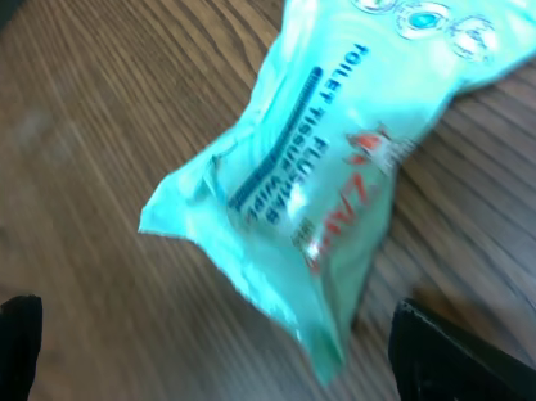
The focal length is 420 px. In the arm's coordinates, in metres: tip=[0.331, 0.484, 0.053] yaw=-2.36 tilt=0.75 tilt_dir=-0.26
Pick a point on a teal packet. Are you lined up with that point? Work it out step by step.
Teal packet: pixel (415, 19)
Where the gripper would land if lowered vertically: (262, 304)
Error right in the picture ≈ 0.048 m
Error up in the picture ≈ 0.079 m
Picture right, in the arm's axes = (cos(yaw), sin(yaw)) = (cos(-2.36), sin(-2.36)) = (-0.710, -0.704)
Picture up, in the arm's axes = (-sin(yaw), cos(yaw)) = (0.704, -0.710)
Move = error right * picture right + error up * picture up = 0.048 * (-0.710, -0.704) + 0.079 * (0.704, -0.710) = (0.022, -0.090) m
New position = tip + move = (0.331, 0.484) + (0.022, -0.090) = (0.353, 0.394) m
Length of the move = sqrt(0.022^2 + (-0.090)^2) = 0.093 m
Lined up (within 0.02 m)? 0.093 >= 0.02, so no
